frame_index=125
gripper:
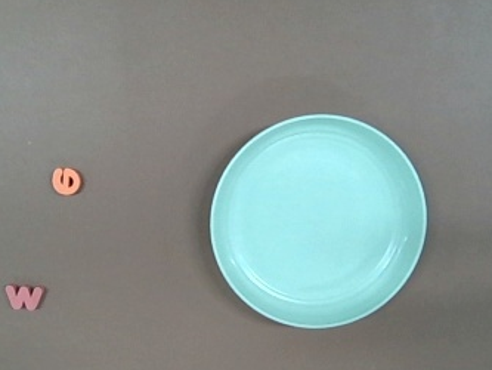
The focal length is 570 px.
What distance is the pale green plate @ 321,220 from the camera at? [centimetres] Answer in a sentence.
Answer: The pale green plate @ 321,220 has a depth from the camera of 54.5 centimetres.
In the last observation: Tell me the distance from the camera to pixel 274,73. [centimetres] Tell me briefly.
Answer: By my estimate, pixel 274,73 is 53.5 centimetres from the camera.
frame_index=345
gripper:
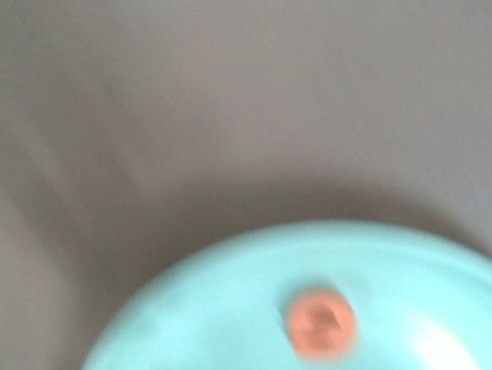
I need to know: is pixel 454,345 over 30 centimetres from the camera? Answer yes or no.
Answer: No.
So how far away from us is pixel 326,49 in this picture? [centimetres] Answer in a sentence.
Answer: From where the picture was taken, pixel 326,49 is about 19.7 centimetres away.
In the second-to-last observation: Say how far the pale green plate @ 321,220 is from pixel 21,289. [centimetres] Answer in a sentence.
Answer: Measured point to point, the pale green plate @ 321,220 and pixel 21,289 are 29.7 centimetres apart.
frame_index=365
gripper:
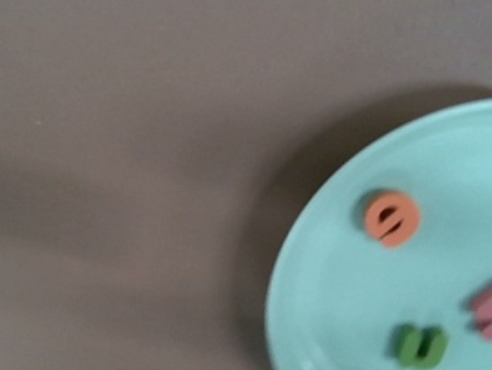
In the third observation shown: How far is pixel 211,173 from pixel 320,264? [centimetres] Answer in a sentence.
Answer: The vector from pixel 211,173 to pixel 320,264 has a length of 6.8 centimetres.
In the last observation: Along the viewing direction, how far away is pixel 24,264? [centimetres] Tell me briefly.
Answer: From the lens, pixel 24,264 is about 27.5 centimetres away.
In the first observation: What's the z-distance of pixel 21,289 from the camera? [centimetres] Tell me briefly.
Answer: The depth of pixel 21,289 is 53.8 centimetres.
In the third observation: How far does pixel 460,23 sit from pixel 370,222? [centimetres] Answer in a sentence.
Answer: A straight line from pixel 370,222 to pixel 460,23 would be 9.4 centimetres long.
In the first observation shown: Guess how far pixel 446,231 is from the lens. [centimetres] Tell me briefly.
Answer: The camera is separated from pixel 446,231 by 55.7 centimetres.
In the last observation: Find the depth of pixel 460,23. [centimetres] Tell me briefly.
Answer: The image puts pixel 460,23 at a depth of 25.4 centimetres.
